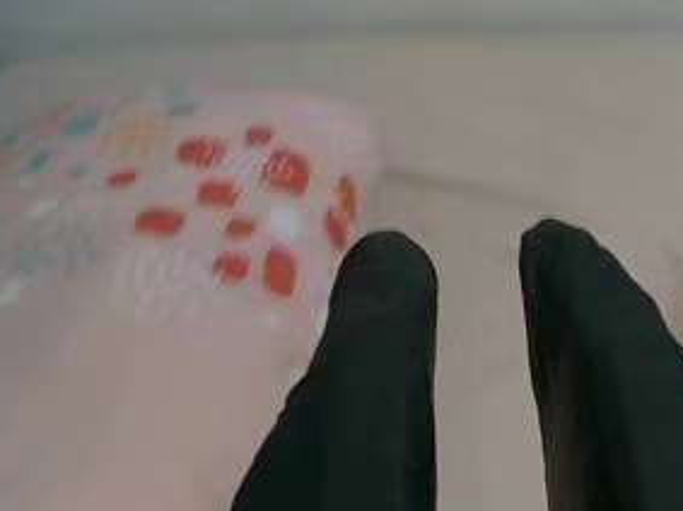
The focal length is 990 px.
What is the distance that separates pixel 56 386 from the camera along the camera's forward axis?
499 mm

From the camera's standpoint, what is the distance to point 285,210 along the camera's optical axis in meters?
0.64

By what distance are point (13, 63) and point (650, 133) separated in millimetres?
691

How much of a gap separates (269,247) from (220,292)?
5.6 cm

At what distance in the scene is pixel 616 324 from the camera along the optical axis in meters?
0.08

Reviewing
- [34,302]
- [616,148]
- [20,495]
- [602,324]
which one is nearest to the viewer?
[602,324]

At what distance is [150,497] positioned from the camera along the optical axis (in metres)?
0.46

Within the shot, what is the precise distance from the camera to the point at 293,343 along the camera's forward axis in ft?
1.90

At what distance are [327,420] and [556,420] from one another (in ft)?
0.06

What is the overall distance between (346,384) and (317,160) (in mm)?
624

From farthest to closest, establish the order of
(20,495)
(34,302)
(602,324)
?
(34,302), (20,495), (602,324)

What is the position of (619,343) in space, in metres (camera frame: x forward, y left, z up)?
(0.077, -0.022, -0.007)

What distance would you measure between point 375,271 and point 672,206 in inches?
29.52

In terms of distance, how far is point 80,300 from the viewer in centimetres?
54.5

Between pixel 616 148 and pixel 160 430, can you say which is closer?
pixel 160 430

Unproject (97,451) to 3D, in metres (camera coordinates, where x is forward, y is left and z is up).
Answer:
(0.472, 0.113, -0.091)

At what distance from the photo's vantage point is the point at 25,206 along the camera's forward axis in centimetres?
62.2

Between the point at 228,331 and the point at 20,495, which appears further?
the point at 228,331

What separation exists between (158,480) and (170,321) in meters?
0.10

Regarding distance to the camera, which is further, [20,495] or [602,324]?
[20,495]

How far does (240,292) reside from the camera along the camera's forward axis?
0.57 m

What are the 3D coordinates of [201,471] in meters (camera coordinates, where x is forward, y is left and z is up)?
(0.483, 0.066, -0.102)

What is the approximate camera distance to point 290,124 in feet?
2.33
